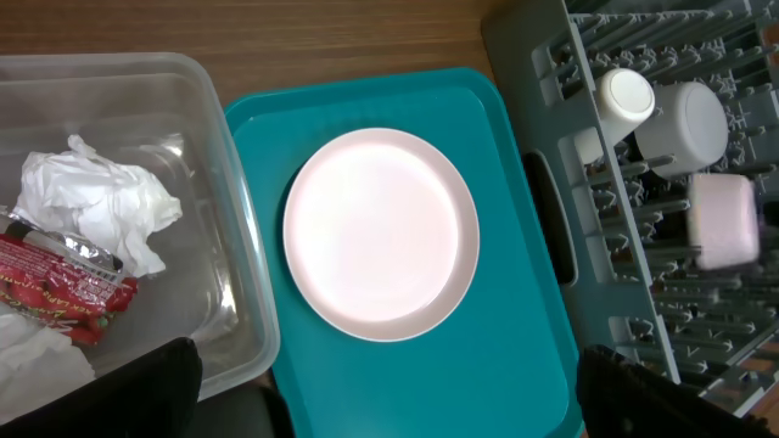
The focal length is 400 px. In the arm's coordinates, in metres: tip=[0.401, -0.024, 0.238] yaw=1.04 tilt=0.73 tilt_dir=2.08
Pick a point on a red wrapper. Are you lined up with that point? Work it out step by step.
Red wrapper: at (55, 286)
Going straight down, the gripper lands at: (284, 315)
Gap right in the picture ≈ -0.123 m
Gap up in the picture ≈ 0.015 m
Picture right, in the arm's axes = (cos(yaw), sin(yaw)) = (cos(1.04), sin(1.04)) = (0.506, 0.862)
Picture up, in the arm's axes = (-sin(yaw), cos(yaw)) = (-0.862, 0.506)
Move = gap right · picture right + gap up · picture up = -0.123 · (0.506, 0.862) + 0.015 · (-0.862, 0.506) = (-0.075, -0.098) m
New position = tip + move = (0.401, -0.024) + (-0.075, -0.098) = (0.326, -0.122) m
Length of the move = √((-0.075)² + (-0.098)²) = 0.123 m
Lined up (within 0.02 m)? 0.123 ≥ 0.02, so no
